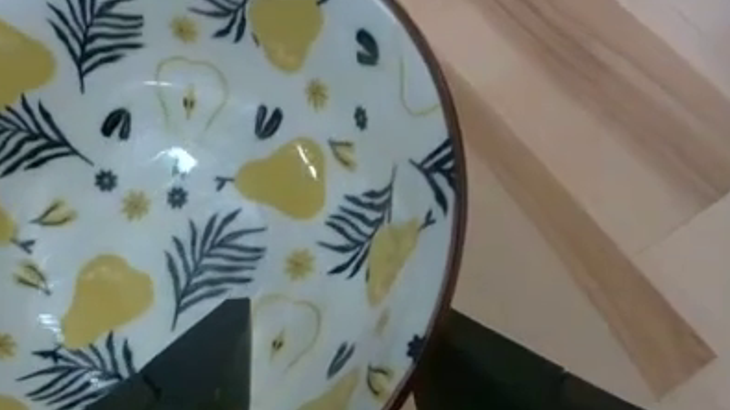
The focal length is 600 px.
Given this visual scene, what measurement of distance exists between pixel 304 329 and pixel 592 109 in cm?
8.9

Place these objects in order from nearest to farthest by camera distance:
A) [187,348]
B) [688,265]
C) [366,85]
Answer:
[187,348]
[366,85]
[688,265]

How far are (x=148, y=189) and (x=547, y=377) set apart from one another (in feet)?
0.330

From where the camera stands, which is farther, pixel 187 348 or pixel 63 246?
pixel 63 246

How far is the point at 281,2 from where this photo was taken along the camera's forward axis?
0.406 feet

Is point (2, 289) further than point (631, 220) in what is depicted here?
No

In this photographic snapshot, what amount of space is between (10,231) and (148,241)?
1.26 inches

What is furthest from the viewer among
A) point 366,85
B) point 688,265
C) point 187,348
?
point 688,265

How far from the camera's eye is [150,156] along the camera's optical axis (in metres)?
0.141

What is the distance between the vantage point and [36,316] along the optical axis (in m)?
0.127

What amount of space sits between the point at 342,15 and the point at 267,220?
48 millimetres

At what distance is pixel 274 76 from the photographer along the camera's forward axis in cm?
13.3

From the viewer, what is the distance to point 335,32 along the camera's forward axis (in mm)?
120

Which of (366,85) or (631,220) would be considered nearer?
(366,85)

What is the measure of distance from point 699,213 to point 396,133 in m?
0.077

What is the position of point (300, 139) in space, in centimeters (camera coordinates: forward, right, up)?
(13.4, -1.5, 1.5)

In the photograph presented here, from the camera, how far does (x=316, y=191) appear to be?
5.21 inches

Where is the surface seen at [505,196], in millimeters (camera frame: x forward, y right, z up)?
(150, 33, 2)

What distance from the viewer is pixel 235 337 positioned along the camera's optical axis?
0.085 metres

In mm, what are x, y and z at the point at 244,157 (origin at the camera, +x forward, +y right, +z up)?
(139, -29, 11)

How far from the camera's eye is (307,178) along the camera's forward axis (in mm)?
133

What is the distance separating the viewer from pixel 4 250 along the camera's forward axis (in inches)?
5.01

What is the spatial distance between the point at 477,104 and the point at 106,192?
3.76 inches
